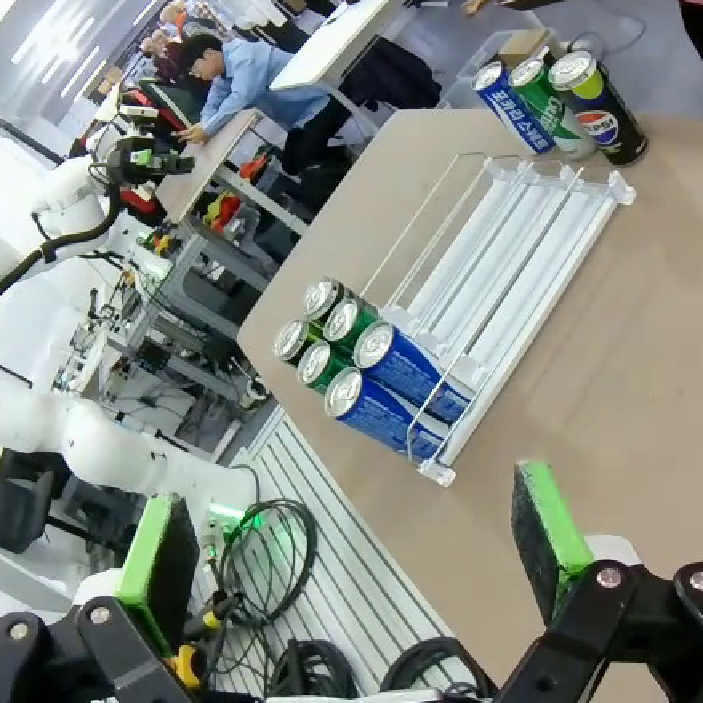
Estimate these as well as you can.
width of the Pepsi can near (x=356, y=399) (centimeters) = 5
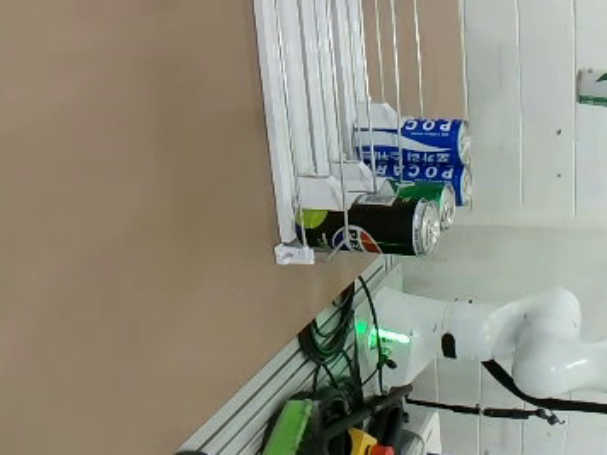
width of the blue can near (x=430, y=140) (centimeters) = 5
